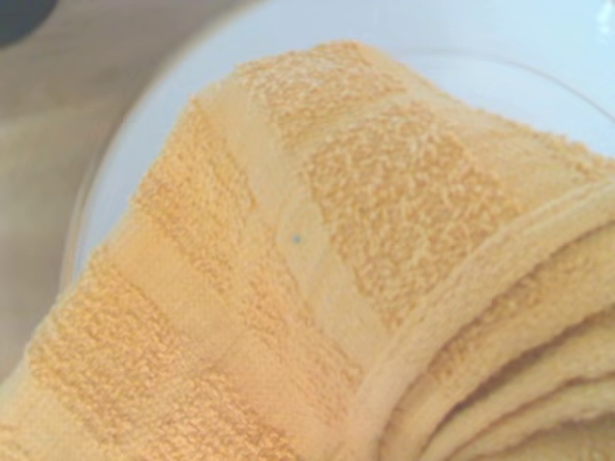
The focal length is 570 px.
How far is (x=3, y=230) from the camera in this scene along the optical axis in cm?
23.1

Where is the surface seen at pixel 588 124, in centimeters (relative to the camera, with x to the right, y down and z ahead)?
(11.2, -4.5, 23.9)

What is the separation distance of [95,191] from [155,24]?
0.280 feet

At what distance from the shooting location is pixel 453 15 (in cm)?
25.9

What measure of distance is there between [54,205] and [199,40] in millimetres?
96

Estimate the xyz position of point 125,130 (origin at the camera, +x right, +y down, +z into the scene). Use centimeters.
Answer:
(-8.0, -4.4, 24.5)

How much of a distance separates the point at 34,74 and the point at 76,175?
58 millimetres

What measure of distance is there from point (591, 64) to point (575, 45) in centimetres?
1.1

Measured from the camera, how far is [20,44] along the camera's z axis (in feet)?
0.86

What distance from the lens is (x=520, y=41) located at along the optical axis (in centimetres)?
25.3

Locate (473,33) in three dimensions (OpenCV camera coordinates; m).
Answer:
(0.069, -0.088, 0.255)

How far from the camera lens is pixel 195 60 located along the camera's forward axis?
0.841 ft

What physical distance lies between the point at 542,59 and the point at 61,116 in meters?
0.21

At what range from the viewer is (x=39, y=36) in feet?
0.87

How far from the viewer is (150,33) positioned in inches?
10.34

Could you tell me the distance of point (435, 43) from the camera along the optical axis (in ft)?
0.84

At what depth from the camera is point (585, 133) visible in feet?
0.78

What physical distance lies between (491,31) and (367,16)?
5.5cm
